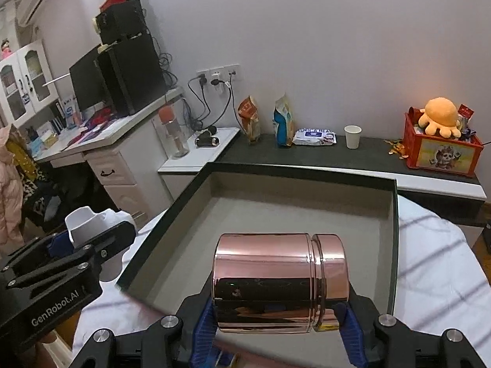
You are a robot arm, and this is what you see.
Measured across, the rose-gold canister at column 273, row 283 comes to 5.1 cm.
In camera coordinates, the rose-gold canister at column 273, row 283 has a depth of 8.6 cm.
